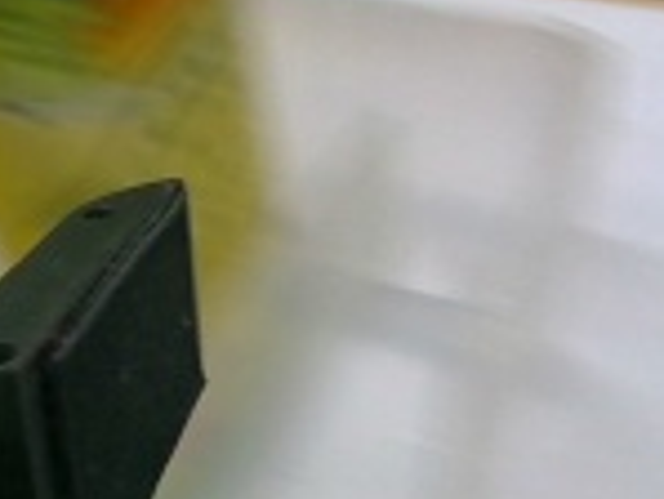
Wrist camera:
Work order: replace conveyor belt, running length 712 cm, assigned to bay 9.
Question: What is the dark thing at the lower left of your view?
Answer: It looks like a black finger of my gripper.

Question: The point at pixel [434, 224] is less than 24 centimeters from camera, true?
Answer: Nope.

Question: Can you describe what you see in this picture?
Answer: A dark gripper finger is in focus at the lower left, in front of a very blurry white or pale grey surface and a yellow-green area with a touch of orange.

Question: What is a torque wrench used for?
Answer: It is used to tighten a bolt or nut to a set torque.

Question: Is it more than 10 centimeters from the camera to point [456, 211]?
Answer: Yep.

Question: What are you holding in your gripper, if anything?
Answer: Nothing that I can see.

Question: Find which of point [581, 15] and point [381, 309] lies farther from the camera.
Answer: point [581, 15]

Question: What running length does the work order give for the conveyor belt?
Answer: 712 cm

